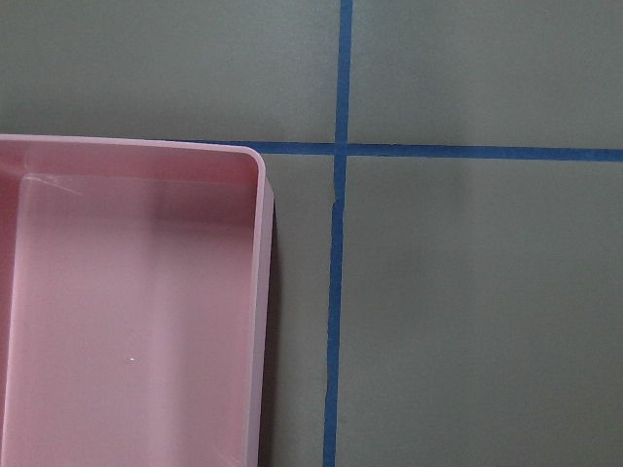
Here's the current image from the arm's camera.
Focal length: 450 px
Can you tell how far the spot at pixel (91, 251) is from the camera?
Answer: 38.9 cm
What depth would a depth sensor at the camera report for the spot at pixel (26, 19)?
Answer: 40.1 cm
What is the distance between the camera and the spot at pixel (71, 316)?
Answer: 38.8 cm
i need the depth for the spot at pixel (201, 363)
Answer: 38.1 cm
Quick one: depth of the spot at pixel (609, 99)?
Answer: 37.2 cm
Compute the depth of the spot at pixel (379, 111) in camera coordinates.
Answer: 38.2 cm
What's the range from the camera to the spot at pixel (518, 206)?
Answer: 37.4 cm
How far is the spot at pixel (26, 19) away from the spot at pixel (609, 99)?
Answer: 51.0 cm
